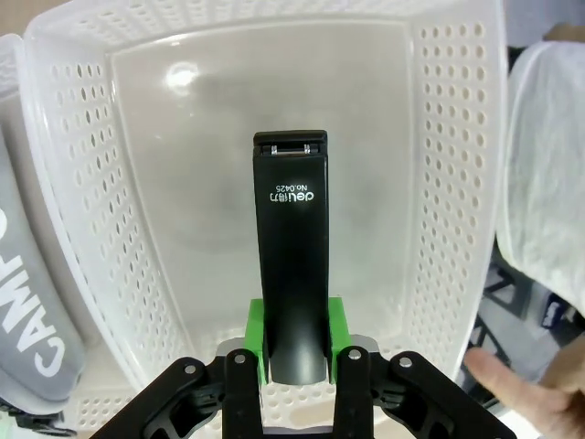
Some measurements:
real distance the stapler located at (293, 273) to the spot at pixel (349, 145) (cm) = 10
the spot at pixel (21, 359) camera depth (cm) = 15
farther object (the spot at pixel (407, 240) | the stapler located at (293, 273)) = spot at pixel (407, 240)
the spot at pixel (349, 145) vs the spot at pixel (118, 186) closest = spot at pixel (118, 186)
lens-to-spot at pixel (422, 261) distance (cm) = 24
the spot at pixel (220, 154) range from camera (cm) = 19
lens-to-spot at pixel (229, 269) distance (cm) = 22
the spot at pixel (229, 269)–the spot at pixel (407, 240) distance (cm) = 13
